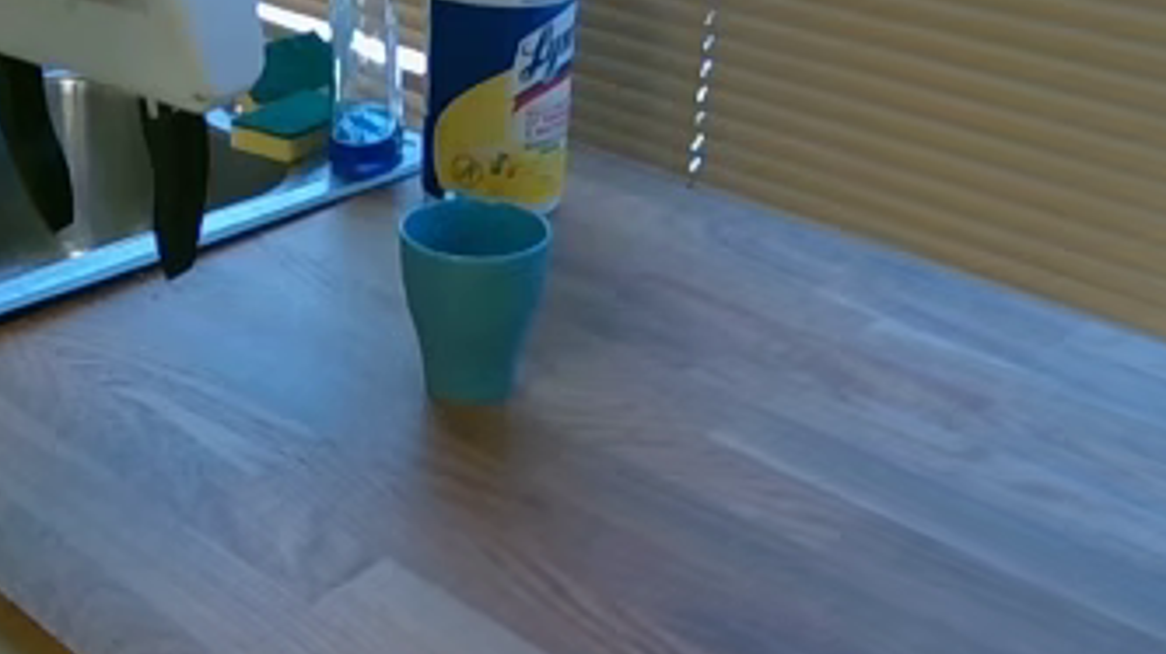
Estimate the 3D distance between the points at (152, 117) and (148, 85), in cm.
2.2
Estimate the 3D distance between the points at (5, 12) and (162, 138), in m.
0.095
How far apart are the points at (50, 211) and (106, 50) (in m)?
0.131
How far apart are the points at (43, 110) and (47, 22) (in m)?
0.074
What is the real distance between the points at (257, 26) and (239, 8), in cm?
1.3
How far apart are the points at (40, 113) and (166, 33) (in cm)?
13.8
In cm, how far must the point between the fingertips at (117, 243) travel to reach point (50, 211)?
4.1
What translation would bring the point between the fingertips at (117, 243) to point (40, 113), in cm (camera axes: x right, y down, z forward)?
-3.4, -6.1, -1.4
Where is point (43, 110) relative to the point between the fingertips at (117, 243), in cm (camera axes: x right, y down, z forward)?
-3.3, -6.3, -1.3
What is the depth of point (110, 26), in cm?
57.6
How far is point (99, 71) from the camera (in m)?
0.595
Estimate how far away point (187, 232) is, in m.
0.645
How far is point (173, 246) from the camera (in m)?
0.641
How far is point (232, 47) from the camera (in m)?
0.558
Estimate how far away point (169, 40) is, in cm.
55.6
